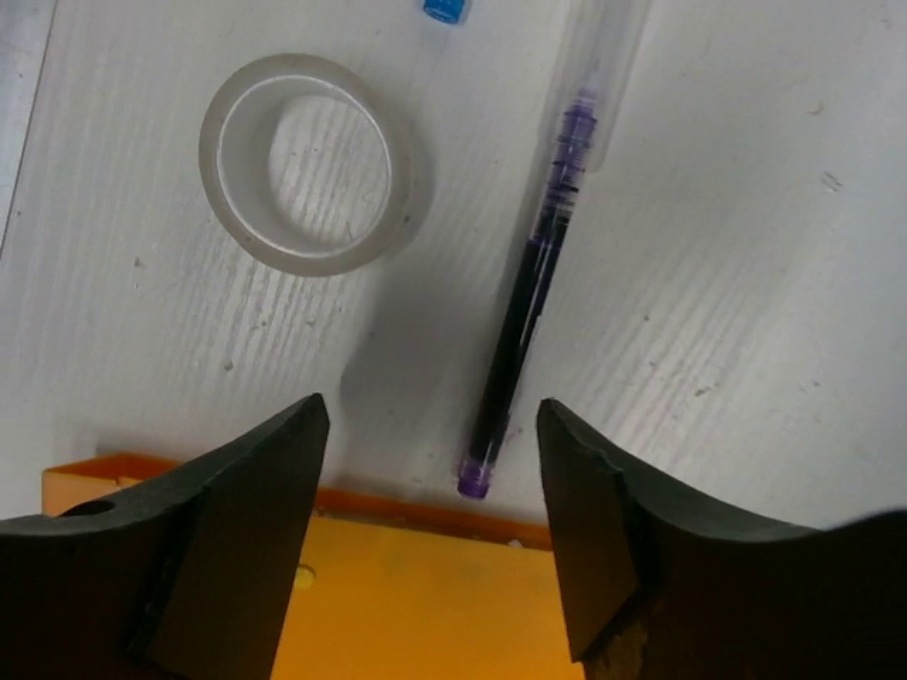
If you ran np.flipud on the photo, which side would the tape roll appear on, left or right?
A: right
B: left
B
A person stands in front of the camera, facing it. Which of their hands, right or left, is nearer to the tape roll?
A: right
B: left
A
